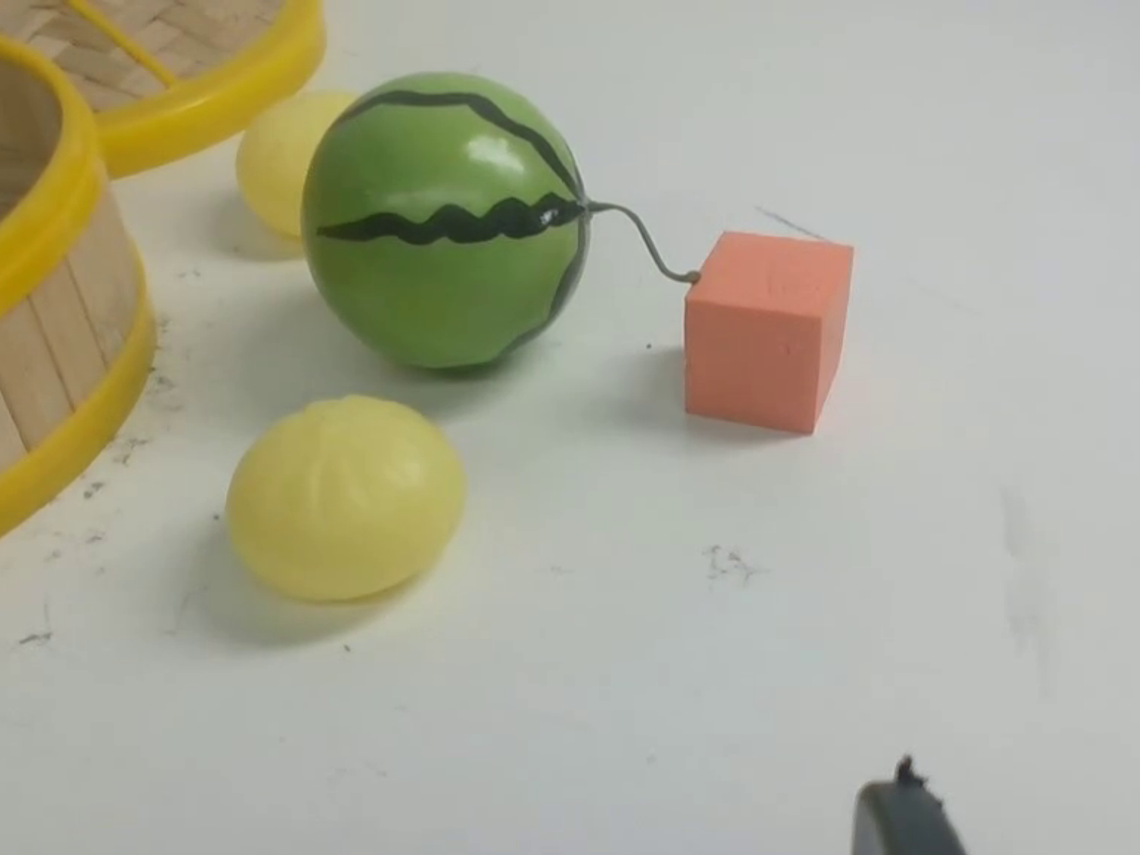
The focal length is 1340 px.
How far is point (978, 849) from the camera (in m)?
0.257
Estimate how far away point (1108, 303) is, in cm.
37.9
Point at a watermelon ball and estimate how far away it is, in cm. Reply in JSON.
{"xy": [447, 222], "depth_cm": 33.2}
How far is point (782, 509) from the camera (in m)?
0.329
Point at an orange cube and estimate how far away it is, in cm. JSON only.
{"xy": [766, 333], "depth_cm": 33.5}
